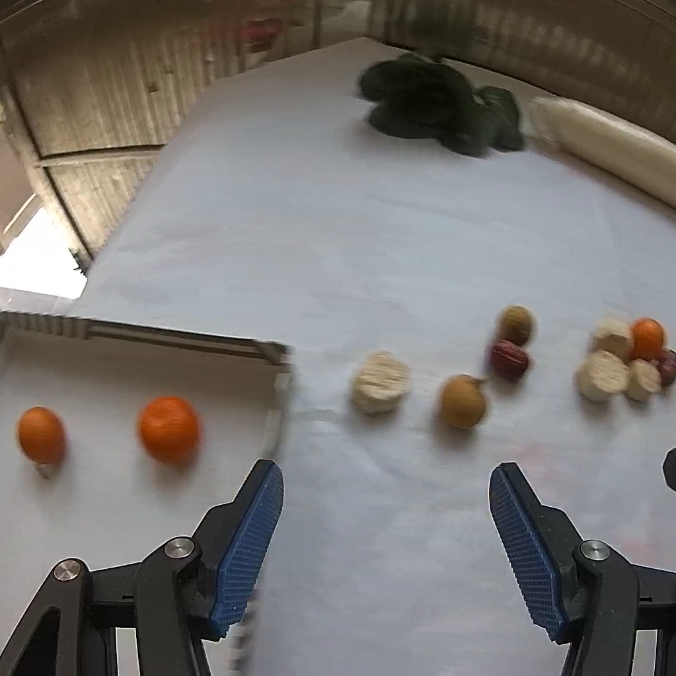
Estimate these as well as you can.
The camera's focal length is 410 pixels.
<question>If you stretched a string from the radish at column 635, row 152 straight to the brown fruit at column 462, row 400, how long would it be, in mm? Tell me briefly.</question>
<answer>About 353 mm apart.</answer>
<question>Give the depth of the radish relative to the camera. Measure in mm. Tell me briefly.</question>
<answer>I'd say 321 mm.</answer>
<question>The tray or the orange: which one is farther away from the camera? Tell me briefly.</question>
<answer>The orange, by depth.</answer>
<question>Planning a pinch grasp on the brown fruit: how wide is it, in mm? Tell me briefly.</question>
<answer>Approximately 25 mm.</answer>
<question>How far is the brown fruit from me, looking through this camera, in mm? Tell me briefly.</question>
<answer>198 mm, roughly.</answer>
